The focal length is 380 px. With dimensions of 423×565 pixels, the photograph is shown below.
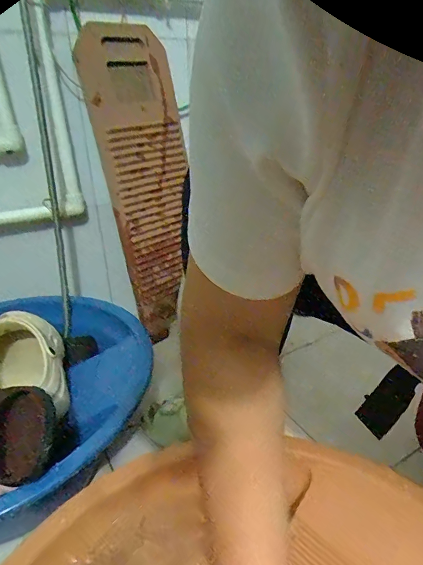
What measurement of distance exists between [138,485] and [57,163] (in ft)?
1.864

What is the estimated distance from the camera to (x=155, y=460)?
0.441 m

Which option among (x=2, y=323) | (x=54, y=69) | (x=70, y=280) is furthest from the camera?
(x=70, y=280)

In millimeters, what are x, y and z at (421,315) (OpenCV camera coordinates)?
(99, 16, 178)

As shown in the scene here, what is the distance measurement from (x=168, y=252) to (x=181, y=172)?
0.183 m

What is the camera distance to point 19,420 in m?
0.519

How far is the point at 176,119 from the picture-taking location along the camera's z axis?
2.684ft

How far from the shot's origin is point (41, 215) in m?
0.862

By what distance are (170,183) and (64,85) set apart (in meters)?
0.269

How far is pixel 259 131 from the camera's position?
92.7 cm

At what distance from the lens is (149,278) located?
0.839 metres

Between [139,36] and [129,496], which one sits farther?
[139,36]

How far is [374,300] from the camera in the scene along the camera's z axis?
0.625 feet

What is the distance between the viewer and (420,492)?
376 mm

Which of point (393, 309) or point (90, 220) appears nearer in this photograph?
point (393, 309)

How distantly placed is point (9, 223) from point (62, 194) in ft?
0.446

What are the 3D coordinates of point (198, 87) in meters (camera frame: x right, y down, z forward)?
(-0.028, -0.422, 0.823)

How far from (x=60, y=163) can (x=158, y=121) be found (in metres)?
0.218

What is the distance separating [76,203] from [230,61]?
0.464 metres

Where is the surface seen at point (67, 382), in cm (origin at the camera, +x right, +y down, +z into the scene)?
(-22.8, 15.8, 60.0)

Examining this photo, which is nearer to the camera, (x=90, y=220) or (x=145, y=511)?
(x=145, y=511)

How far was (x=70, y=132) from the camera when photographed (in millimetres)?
746

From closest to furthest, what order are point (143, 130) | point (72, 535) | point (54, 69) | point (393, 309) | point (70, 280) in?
point (393, 309), point (72, 535), point (54, 69), point (143, 130), point (70, 280)
